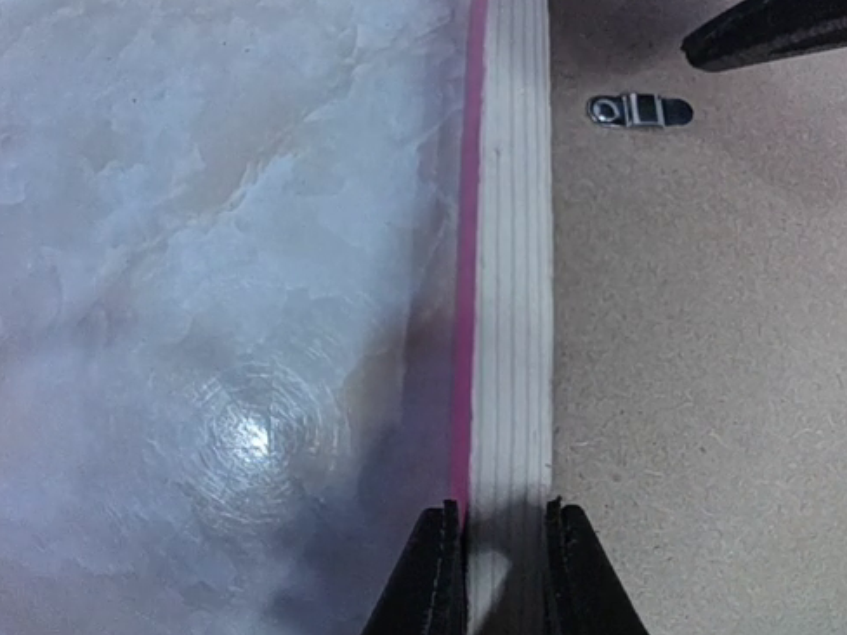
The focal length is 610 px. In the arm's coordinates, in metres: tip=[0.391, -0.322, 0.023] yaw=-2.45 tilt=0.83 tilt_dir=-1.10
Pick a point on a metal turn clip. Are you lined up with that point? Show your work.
Metal turn clip: at (630, 110)
Where the gripper would land if lowered straight down: (483, 522)
Gap right in the picture ≈ 0.035 m
Gap up in the picture ≈ 0.088 m
Picture right, in the arm's axes = (cos(yaw), sin(yaw)) = (cos(-2.45), sin(-2.45)) = (-0.770, -0.638)
Picture up, in the arm's axes = (-sin(yaw), cos(yaw)) = (0.638, -0.770)
Move = gap right × picture right + gap up × picture up = 0.035 × (-0.770, -0.638) + 0.088 × (0.638, -0.770) = (0.029, -0.090) m
Goal = tip + move = (0.391, -0.322) + (0.029, -0.090) = (0.420, -0.412) m
Length of the move = √(0.029² + (-0.090)²) = 0.095 m
Lined up (within 0.02 m)? 0.095 ≥ 0.02, so no
